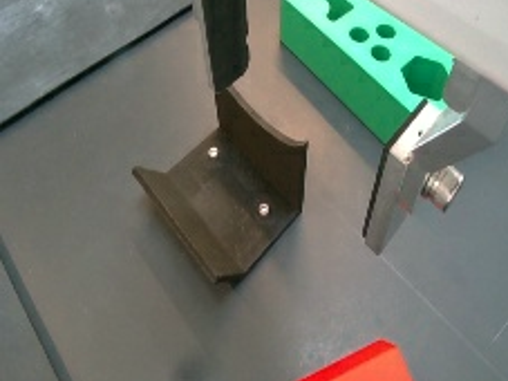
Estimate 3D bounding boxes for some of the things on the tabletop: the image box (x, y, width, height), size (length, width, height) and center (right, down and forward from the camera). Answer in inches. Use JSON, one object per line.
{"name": "black plastic bracket", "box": [132, 90, 177, 192], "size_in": [4.7, 4.1, 2.4], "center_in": [-1.3, 0.0, 12.7]}

